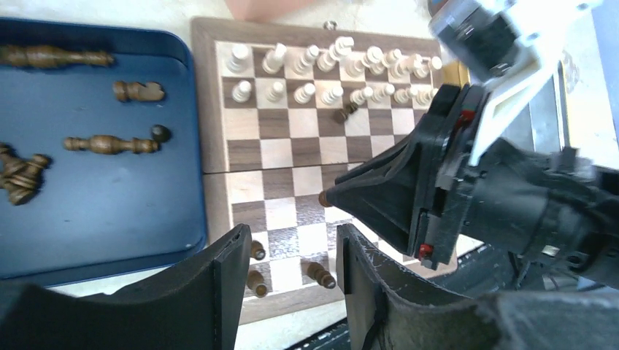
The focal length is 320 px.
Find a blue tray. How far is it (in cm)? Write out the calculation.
Position in the image: (112, 220)
Endpoints: (103, 27), (103, 275)
Apparent span = 275 − 27 = 248 px
Physical span ≈ 19.3 cm
Depth = focal length × physical span ÷ apparent span = 320 × 19.3 ÷ 248 = 24.9 cm
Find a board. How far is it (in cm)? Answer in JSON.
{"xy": [278, 147], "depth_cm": 30.5}
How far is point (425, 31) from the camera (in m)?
0.407
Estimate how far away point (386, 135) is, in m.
0.352
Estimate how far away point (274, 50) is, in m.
0.272
